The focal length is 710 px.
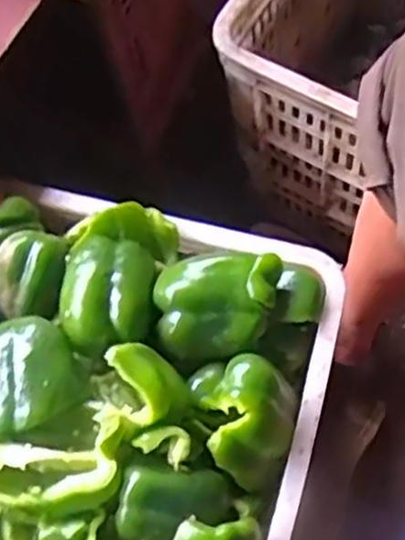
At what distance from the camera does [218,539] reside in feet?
1.551

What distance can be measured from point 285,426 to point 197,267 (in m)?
0.142

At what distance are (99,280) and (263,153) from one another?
0.335m

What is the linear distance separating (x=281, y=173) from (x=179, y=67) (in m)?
0.208

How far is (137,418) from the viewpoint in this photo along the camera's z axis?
51.3 centimetres

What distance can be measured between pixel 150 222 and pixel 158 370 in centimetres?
14.4

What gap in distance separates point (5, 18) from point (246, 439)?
16.16 inches

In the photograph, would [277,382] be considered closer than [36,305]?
Yes

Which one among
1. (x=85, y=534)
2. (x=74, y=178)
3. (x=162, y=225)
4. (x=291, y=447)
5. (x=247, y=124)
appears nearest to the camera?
(x=85, y=534)

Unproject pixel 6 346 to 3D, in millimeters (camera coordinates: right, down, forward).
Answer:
(-140, 57, 533)

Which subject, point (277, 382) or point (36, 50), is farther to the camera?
point (36, 50)

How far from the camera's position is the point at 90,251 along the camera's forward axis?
1.890ft

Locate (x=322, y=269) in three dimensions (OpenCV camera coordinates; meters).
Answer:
(0.102, 0.000, 0.588)

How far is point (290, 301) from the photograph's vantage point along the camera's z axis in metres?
0.568

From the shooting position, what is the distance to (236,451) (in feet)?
1.659

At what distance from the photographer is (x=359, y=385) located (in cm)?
85.3

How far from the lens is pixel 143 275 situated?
0.578 meters

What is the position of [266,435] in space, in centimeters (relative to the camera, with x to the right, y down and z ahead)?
(4.7, 12.4, 51.4)

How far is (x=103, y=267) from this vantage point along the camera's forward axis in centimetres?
56.6

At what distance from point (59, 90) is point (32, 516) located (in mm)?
562

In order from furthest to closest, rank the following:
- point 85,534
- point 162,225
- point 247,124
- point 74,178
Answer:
point 74,178 → point 247,124 → point 162,225 → point 85,534

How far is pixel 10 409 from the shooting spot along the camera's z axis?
510mm

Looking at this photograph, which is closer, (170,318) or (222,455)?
(222,455)
